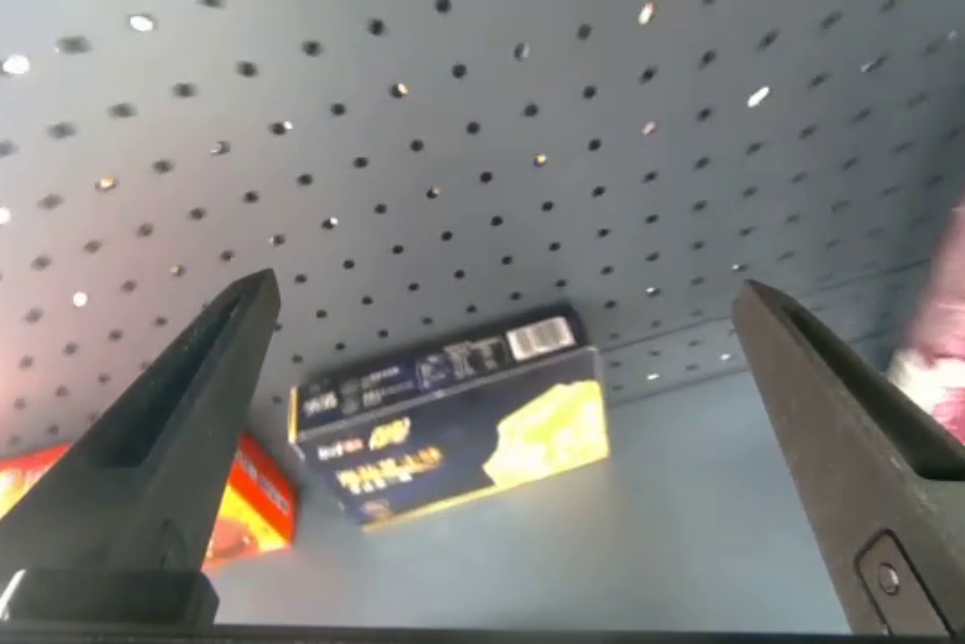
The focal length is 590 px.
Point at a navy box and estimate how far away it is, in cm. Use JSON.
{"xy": [465, 417], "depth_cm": 31.0}
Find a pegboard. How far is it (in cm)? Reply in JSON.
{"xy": [472, 160], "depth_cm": 26.2}
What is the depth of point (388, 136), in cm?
24.8
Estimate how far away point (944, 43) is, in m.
0.257
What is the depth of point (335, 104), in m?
0.235
